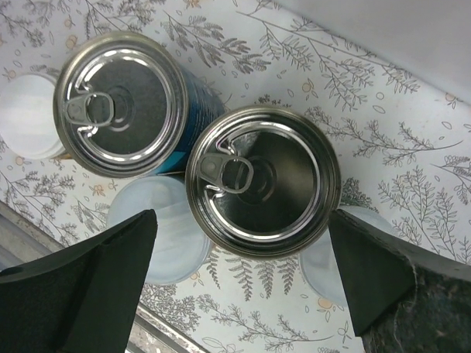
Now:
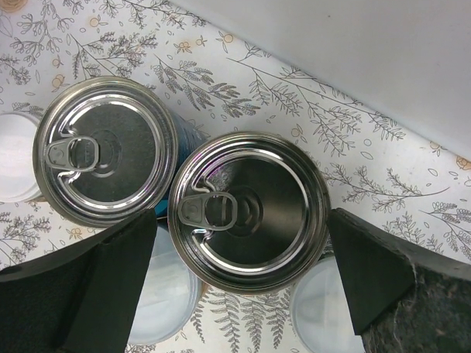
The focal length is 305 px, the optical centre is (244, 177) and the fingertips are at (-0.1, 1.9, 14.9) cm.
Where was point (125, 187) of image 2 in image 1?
[139, 140]
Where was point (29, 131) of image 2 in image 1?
[48, 91]
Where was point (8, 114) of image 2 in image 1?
[28, 75]
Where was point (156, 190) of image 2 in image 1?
[169, 142]
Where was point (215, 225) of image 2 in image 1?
[228, 187]
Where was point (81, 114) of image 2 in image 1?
[95, 71]
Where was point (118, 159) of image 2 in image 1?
[131, 113]
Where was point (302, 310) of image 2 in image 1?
[310, 256]
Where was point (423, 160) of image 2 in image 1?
[437, 113]
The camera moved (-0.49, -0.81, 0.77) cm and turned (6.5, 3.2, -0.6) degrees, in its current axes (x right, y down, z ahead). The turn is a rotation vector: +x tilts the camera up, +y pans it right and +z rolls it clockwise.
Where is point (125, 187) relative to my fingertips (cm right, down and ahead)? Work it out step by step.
Same point in image 1: (139, 140)
Lens distortion: small
With the camera's turn undone = (139, 140) rotated by (-6.5, -3.2, 0.6) degrees = (121, 173)
Shift in y = 173 - 187 = -14 px
Pixels from centre = 173 - 177 = -4 px
Depth = (focal length × move down - pixels from centre × move ahead) / shift = (305 × (-0.81) - (-4) × 0.77) / (-14) = (-247.05 - (-3.08)) / (-14) = -243.97 / (-14) = 17.4 cm
Right of the camera = (x - centre x) × depth / focal length = (125 - 244) × 17.4 / 305 = -6.8 cm
Down from the camera = (y - centre y) × depth / focal length = (187 - 177) × 17.4 / 305 = 0.6 cm
Offset = (right, down, depth) - fingertips = (-6.8, 0.6, 17.4) - (-0.1, 1.9, 14.9) = (-6.7, -1.3, 2.5) cm
Between the fingers? no
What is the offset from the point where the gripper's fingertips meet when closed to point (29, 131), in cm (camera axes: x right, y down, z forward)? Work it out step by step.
Same point in image 1: (48, 91)
Lens distortion: small
With the camera's turn undone = (48, 91) rotated by (-6.5, -3.2, 0.6) degrees = (29, 123)
Shift in y = 123 - 131 = -8 px, too small to triangulate
Depth ≈ 21.2 cm
Right of the camera ≈ -15.2 cm
Down from the camera ≈ -3.2 cm
Offset = (right, down, depth) - fingertips = (-15.2, -3.2, 21.2) - (-0.1, 1.9, 14.9) = (-15.1, -5.1, 6.3) cm
Between the fingers? no
